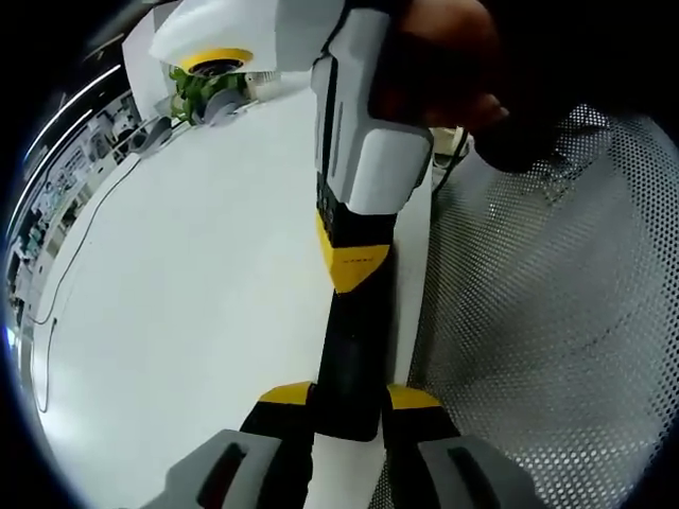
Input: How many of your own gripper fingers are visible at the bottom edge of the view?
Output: Two of my gripper fingers are visible at the bottom edge.
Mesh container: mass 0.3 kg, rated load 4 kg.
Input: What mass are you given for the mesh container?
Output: 0.3 kg
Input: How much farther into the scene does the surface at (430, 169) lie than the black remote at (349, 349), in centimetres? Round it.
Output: 11 cm
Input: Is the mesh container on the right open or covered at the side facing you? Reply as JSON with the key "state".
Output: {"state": "open"}
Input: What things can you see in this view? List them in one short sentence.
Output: I can see a white table, a long black object, a grey mesh container, a green plant, a thin cable, a person's hand and grippers with yellow parts.
